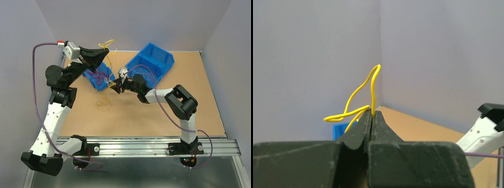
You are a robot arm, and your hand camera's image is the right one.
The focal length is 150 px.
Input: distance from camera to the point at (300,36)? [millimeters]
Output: It's roughly 538 millimeters from the lens.
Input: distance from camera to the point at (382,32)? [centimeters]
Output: Approximately 90.3 centimeters.
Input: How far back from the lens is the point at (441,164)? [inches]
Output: 1.2 inches, roughly.
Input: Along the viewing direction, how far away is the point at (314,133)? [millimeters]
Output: Its depth is about 714 millimeters.
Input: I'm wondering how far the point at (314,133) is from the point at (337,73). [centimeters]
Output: Approximately 29.9 centimeters.
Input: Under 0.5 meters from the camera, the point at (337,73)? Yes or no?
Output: No
